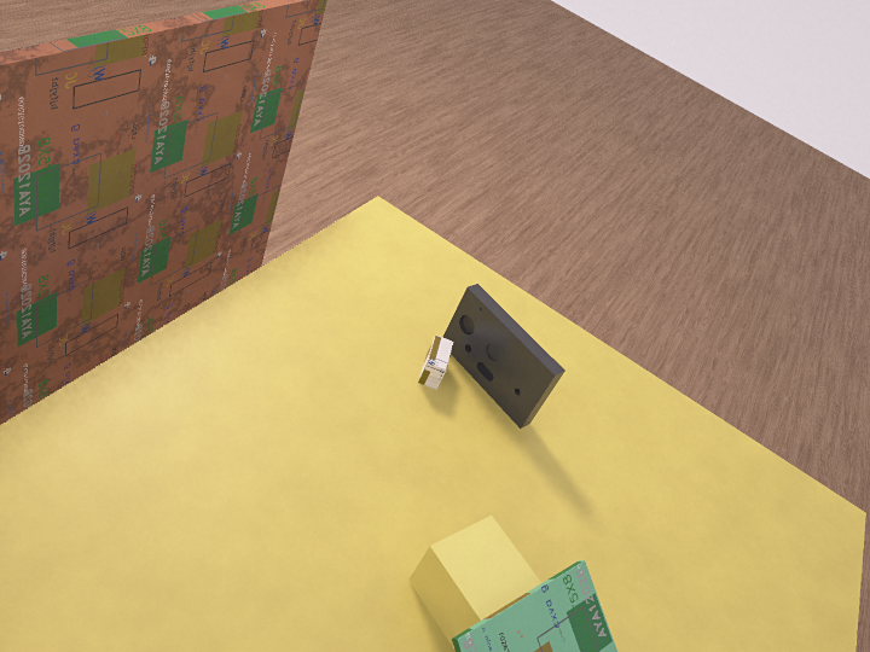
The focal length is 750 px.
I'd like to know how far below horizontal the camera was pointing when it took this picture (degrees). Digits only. 39
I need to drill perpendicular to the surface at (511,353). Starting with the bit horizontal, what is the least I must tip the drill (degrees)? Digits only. 0
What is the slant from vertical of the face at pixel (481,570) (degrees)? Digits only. 90
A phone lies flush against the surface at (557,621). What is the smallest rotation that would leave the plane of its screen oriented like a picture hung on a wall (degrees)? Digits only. 61
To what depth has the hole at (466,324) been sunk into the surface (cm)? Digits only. 0.8
